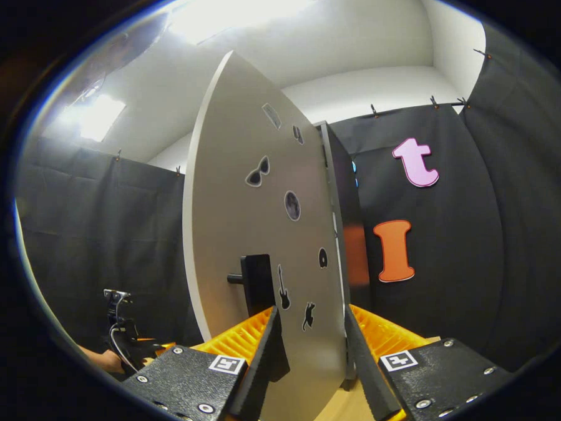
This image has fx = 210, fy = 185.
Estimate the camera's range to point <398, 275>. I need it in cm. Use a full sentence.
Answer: In this image, the depth of point <398, 275> is roughly 51.7 centimeters.
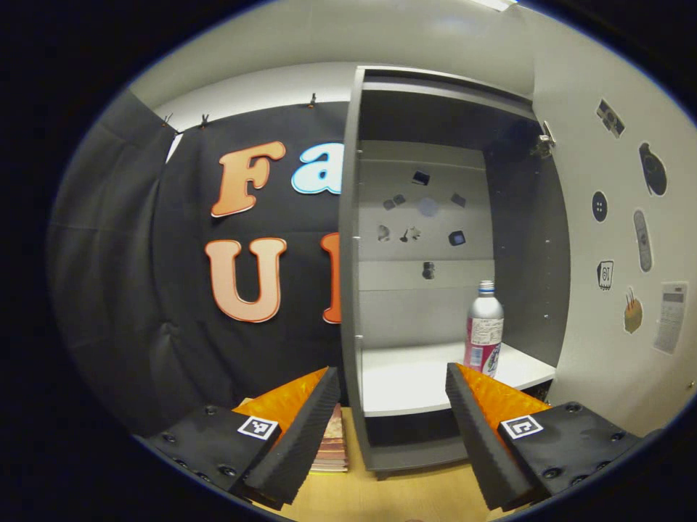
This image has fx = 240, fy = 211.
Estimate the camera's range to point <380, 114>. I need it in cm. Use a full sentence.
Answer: In this image, the depth of point <380, 114> is roughly 40.0 centimeters.
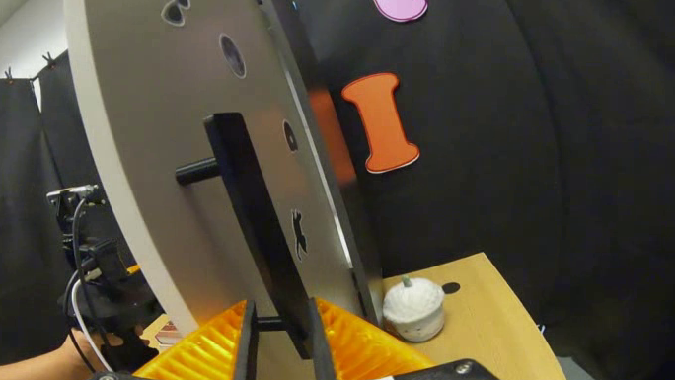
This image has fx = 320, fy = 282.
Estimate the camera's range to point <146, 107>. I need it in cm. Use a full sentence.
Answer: In this image, the depth of point <146, 107> is roughly 10.4 centimeters.
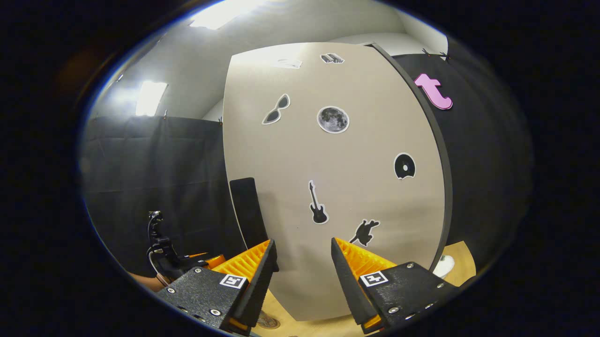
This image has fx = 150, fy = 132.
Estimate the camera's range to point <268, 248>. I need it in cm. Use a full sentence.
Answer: In this image, the depth of point <268, 248> is roughly 12.3 centimeters.
